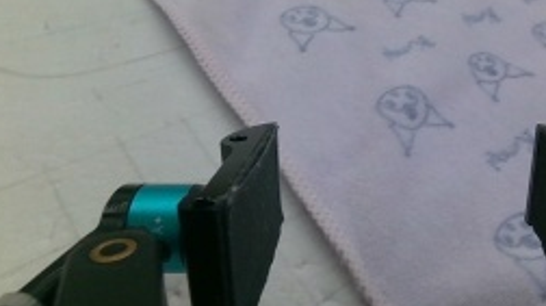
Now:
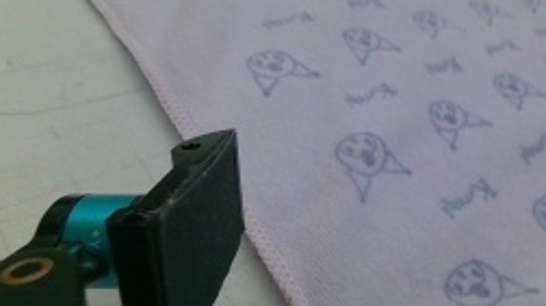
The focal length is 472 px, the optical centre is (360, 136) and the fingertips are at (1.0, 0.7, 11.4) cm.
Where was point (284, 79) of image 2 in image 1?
[320, 34]
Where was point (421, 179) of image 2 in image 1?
[465, 131]
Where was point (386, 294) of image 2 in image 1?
[436, 246]
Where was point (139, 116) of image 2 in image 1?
[178, 75]
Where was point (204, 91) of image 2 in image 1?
[240, 48]
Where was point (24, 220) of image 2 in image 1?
[76, 179]
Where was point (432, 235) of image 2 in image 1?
[478, 188]
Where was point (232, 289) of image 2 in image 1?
[284, 244]
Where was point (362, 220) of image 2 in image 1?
[408, 174]
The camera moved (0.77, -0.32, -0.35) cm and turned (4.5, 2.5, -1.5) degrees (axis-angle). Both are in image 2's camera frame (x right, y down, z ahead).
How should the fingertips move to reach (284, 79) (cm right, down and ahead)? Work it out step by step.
Match in image 1: (320, 34)
Lens distortion: small
Corrected for the turn = (320, 34) rotated by (-4.5, -2.5, 1.5) degrees = (302, 71)
Disparity in x = 302 − 284 = 18 px
Pixels from centre = 302 − 360 = -58 px
Depth = (focal length × move right − pixels from centre × move ahead) ÷ disparity = (472 × 0.77 − (-58) × (-0.35)) ÷ 18 = (363.44 − 20.3) ÷ 18 = 343.14 ÷ 18 = 19.1 cm
Right of the camera = (x − centre x) × depth ÷ focal length = (284 − 360) × 19.1 ÷ 472 = -3.1 cm
Down from the camera = (y − centre y) × depth ÷ focal length = (79 − 136) × 19.1 ÷ 472 = -2.3 cm
Offset = (right, down, depth) − fingertips = (-3.1, -2.3, 19.1) − (1.0, 0.7, 11.4) = (-4.1, -3.0, 7.7) cm
Would the fingertips close on that exact spot? no
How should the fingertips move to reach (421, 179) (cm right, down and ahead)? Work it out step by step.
Match in image 1: (465, 131)
Lens distortion: small
Corrected for the turn = (465, 131) rotated by (-4.5, -2.5, 1.5) degrees = (443, 170)
Disparity in x = 443 − 421 = 22 px
Pixels from centre = 443 − 360 = 83 px
Depth = (focal length × move right − pixels from centre × move ahead) ÷ disparity = (472 × 0.77 − 83 × (-0.35)) ÷ 22 = (363.44 − (-29.05)) ÷ 22 = 392.49 ÷ 22 = 17.8 cm
Right of the camera = (x − centre x) × depth ÷ focal length = (421 − 360) × 17.8 ÷ 472 = 2.3 cm
Down from the camera = (y − centre y) × depth ÷ focal length = (179 − 136) × 17.8 ÷ 472 = 1.6 cm
Offset = (right, down, depth) − fingertips = (2.3, 1.6, 17.8) − (1.0, 0.7, 11.4) = (1.3, 0.9, 6.4) cm
Would the fingertips close on that exact spot? no
